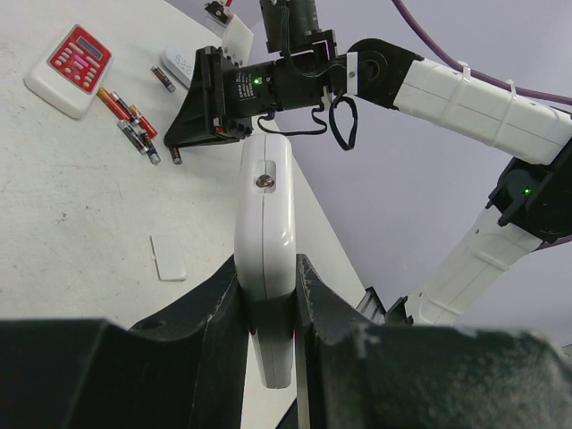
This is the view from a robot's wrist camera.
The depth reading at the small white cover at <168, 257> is thirty-six centimetres.
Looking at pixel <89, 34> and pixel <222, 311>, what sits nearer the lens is pixel <222, 311>.
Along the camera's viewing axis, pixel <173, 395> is five centimetres out.
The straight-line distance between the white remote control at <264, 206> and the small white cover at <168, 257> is twenty-eight centimetres.
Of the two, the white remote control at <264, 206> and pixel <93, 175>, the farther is pixel <93, 175>.
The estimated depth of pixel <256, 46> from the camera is ninety-one centimetres.
